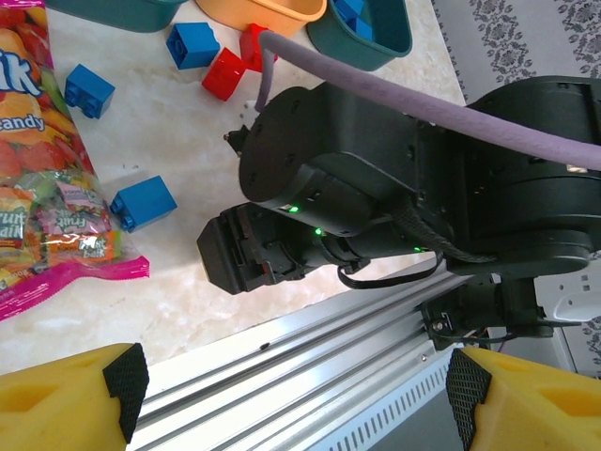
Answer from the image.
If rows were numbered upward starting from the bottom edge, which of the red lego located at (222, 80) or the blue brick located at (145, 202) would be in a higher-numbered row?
the red lego
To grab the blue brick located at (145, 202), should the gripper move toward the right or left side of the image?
left
